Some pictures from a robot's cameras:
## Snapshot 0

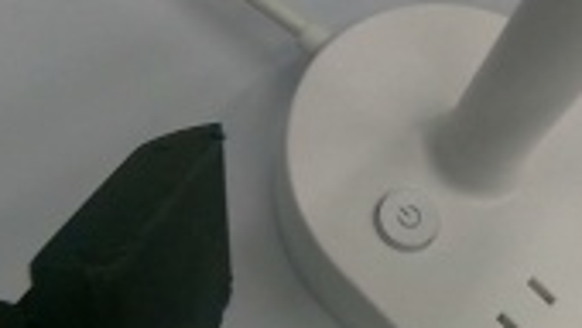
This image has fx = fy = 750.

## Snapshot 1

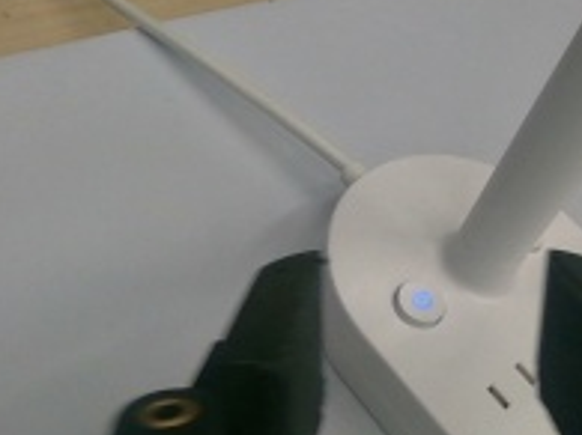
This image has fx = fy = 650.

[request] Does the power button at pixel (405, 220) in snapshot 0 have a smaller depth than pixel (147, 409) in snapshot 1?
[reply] no
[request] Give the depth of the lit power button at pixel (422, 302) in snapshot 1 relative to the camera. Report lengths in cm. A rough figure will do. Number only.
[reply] 19
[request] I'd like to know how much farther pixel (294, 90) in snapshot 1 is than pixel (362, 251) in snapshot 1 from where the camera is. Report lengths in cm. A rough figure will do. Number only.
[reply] 9
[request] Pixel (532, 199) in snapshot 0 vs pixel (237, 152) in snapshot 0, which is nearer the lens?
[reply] pixel (532, 199) in snapshot 0
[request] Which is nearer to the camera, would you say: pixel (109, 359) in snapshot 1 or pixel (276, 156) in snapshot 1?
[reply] pixel (109, 359) in snapshot 1
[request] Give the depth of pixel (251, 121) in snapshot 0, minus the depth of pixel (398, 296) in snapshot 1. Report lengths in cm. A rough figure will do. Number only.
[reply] 3
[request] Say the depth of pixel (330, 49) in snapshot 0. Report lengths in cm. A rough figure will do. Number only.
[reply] 20
